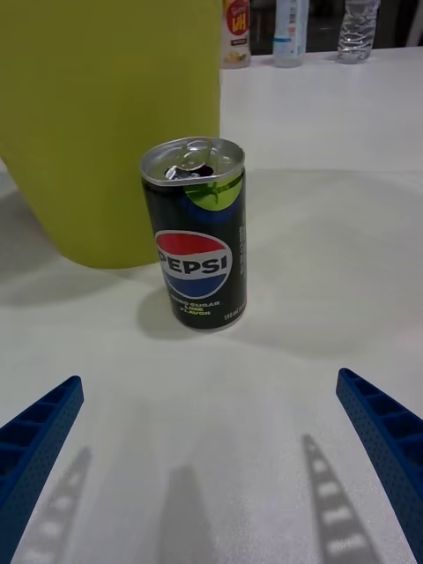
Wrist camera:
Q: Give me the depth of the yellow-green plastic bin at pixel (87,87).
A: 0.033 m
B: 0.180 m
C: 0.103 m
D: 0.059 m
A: B: 0.180 m
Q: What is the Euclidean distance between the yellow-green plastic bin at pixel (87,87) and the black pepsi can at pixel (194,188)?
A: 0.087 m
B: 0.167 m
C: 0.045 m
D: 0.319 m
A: A: 0.087 m
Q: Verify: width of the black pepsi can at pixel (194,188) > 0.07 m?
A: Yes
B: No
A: B: No
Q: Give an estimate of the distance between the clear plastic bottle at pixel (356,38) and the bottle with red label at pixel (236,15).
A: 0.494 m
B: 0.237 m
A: B: 0.237 m
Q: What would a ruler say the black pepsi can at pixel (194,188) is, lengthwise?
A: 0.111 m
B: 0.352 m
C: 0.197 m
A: A: 0.111 m
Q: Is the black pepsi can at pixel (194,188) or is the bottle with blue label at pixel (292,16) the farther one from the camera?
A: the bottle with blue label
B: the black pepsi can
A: A: the bottle with blue label
